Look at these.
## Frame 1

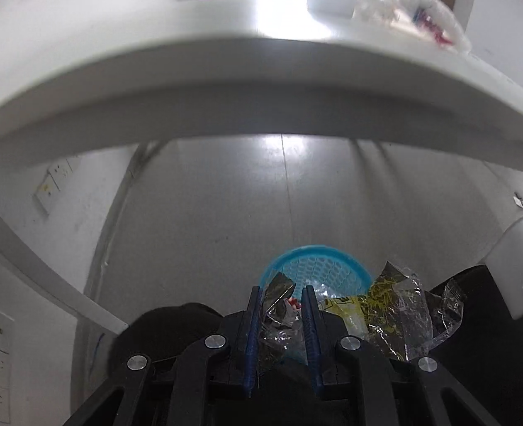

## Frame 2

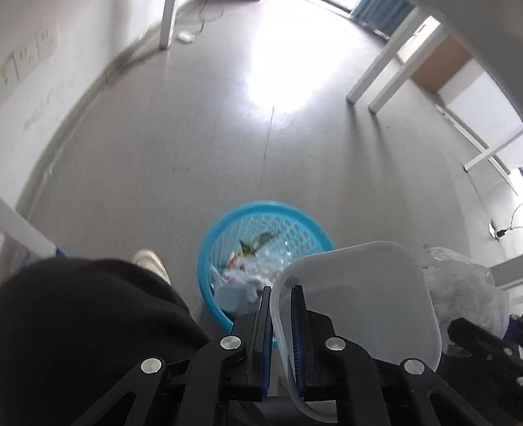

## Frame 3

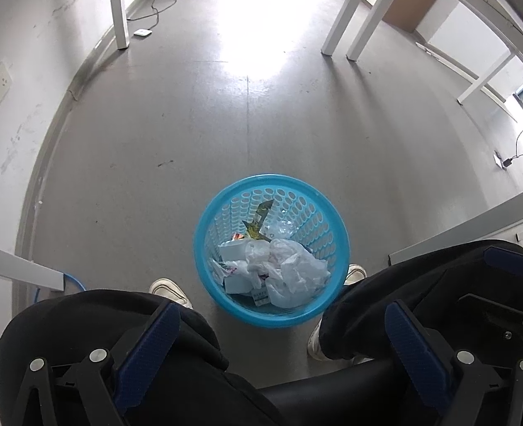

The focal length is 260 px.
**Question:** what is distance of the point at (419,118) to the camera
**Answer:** around 105.6 centimeters

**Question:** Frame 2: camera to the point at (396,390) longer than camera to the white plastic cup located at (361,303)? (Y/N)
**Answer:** N

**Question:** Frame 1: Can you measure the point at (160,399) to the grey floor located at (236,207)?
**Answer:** around 93.0 centimeters

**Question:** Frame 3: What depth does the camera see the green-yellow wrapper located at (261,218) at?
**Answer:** around 54.0 centimeters

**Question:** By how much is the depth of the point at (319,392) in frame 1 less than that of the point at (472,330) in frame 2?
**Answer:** 4.9 centimeters

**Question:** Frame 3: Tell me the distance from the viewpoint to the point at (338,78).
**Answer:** around 102.0 centimeters

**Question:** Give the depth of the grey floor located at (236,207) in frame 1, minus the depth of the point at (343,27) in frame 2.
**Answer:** -98.6 centimeters

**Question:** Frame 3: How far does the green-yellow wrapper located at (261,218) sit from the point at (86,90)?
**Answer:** around 90.7 centimeters

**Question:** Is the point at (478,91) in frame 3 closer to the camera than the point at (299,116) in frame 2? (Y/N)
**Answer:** N

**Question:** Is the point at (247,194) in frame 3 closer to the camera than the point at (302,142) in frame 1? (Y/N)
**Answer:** Y

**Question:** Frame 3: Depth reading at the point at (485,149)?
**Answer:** around 118.3 centimeters

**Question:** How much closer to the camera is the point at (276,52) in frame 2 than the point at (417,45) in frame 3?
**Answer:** 35.9 centimeters

